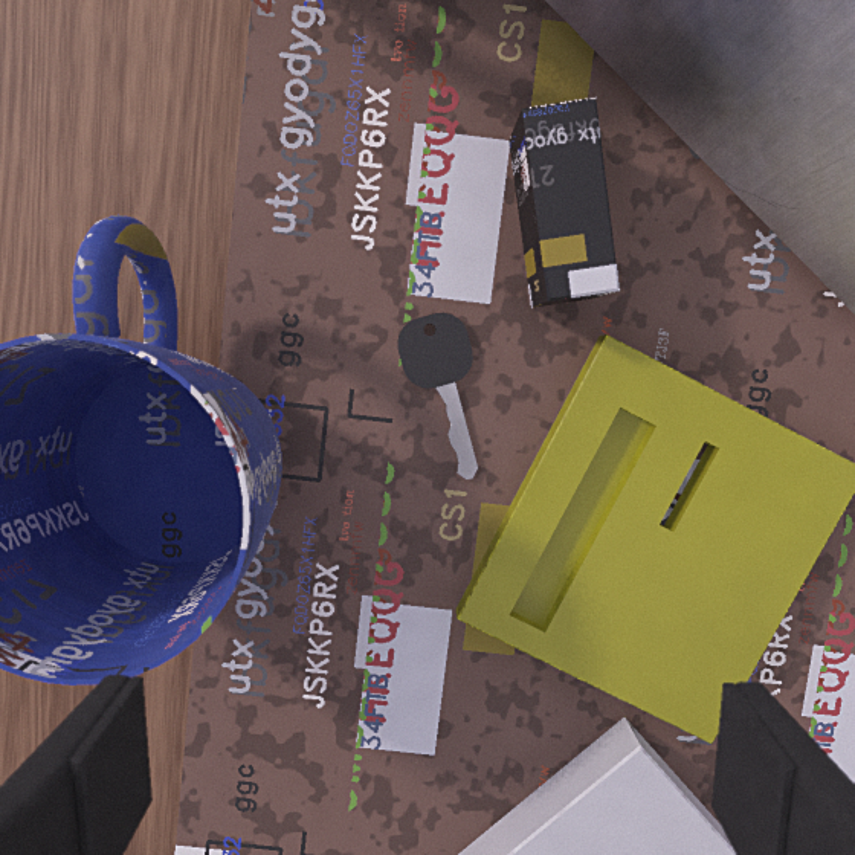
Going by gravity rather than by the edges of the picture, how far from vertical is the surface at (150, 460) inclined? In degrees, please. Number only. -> 90
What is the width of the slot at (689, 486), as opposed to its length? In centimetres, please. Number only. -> 0.5
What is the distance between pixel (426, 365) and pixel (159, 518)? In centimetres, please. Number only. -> 10.3
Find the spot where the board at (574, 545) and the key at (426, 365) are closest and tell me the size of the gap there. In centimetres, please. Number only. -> 1.6
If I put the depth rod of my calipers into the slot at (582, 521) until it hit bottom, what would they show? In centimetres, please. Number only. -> 0.6
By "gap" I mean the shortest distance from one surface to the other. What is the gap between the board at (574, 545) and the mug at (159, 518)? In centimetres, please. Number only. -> 6.9
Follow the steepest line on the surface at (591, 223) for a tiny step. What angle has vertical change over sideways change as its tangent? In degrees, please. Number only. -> 0
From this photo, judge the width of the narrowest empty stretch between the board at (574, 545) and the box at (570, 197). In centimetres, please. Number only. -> 1.2
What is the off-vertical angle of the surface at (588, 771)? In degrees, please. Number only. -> 0
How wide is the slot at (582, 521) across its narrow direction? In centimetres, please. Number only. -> 1.3
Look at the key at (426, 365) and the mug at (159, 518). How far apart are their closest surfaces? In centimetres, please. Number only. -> 4.6
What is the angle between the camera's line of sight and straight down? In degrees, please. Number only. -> 6
